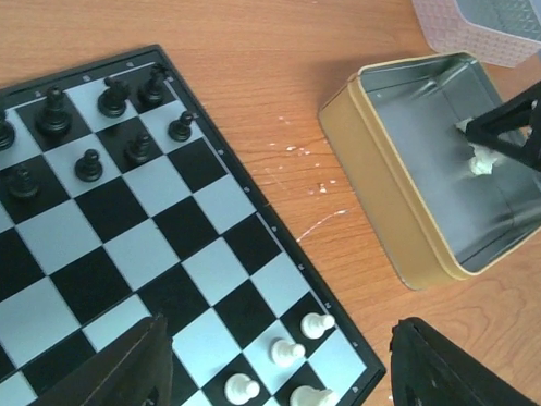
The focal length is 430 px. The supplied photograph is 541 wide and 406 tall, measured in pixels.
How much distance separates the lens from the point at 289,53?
0.38 meters

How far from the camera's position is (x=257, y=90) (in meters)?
0.35

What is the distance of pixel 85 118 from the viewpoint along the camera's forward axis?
0.850 feet

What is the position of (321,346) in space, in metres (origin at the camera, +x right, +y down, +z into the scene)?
(0.033, 0.093, 0.276)

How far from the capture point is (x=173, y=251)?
255mm

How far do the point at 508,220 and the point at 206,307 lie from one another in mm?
337

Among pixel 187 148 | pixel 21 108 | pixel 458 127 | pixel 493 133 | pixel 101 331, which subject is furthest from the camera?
pixel 458 127

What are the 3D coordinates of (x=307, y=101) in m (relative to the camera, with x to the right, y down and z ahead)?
(0.033, -0.089, 0.371)

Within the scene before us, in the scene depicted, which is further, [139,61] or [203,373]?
[139,61]

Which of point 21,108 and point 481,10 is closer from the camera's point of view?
point 21,108

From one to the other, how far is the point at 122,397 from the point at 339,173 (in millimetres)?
305

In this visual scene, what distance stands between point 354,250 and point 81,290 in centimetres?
19.9

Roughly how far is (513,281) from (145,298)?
351 millimetres

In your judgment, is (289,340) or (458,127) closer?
(289,340)

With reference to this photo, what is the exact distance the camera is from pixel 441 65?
1.385ft

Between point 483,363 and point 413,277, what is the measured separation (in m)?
0.10

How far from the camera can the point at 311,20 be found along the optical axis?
1.350ft

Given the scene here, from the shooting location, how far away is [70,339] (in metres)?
0.22

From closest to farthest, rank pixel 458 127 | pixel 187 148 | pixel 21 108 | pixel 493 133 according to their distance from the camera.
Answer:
1. pixel 21 108
2. pixel 187 148
3. pixel 493 133
4. pixel 458 127

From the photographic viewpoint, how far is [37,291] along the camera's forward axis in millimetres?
217

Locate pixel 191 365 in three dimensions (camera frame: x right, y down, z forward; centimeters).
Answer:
(-4.4, 8.9, 23.7)

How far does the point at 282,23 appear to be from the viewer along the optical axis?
15.39 inches

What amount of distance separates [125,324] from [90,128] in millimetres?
118
